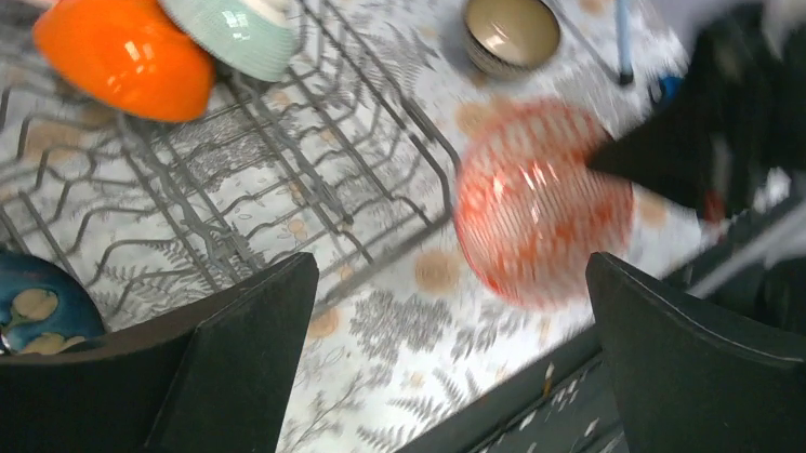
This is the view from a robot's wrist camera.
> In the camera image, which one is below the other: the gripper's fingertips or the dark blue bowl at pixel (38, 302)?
the dark blue bowl at pixel (38, 302)
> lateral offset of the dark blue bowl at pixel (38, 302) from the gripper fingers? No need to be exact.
0.23 m to the left
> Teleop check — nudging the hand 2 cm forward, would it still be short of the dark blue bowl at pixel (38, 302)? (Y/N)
Y
